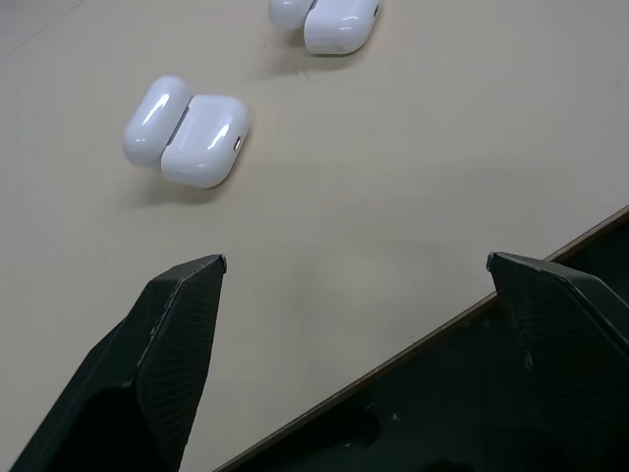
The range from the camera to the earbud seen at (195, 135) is 18.3 cm.
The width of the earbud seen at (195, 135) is 5.1 cm.
